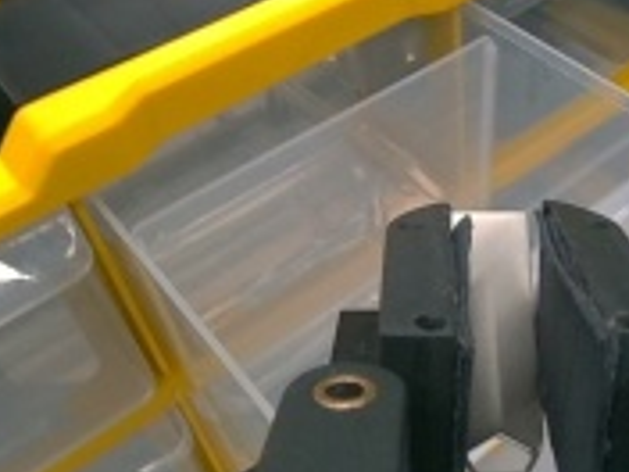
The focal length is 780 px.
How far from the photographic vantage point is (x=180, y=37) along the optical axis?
196mm

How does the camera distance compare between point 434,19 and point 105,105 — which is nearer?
point 105,105

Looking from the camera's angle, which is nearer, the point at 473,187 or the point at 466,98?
the point at 466,98

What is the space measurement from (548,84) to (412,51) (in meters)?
0.044

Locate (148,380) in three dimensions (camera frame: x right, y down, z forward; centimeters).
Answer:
(-4.8, 4.3, 23.7)

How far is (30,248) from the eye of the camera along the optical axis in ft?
0.595

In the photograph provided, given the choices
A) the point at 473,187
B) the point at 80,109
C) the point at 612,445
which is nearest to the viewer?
the point at 612,445

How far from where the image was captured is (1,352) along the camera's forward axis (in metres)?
0.204

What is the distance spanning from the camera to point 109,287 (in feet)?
0.691

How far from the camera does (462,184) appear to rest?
9.73 inches

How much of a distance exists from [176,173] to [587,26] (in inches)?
6.69

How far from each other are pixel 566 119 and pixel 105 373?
14.8 centimetres

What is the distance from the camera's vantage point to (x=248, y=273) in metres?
0.221

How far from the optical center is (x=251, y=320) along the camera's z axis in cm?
23.3

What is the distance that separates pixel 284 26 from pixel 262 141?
36mm

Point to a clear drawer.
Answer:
(373, 180)

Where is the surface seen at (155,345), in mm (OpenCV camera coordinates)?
(-45, 31, 232)

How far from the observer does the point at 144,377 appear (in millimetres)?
236
